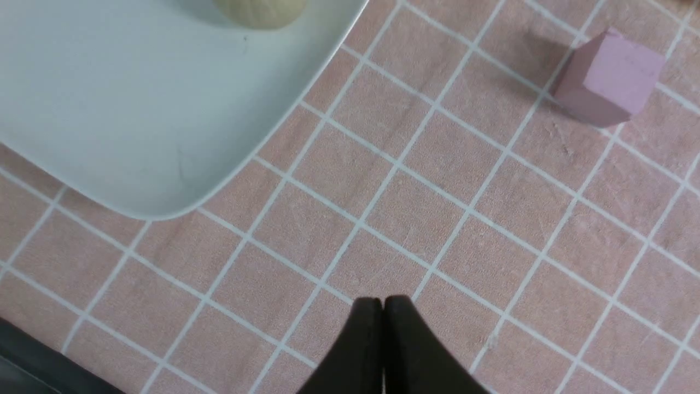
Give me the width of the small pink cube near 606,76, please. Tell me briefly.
Side to side, the width of the small pink cube near 606,76 is about 1.9in.

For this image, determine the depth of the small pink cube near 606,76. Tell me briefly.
From where the picture was taken, the small pink cube near 606,76 is about 10.0in away.

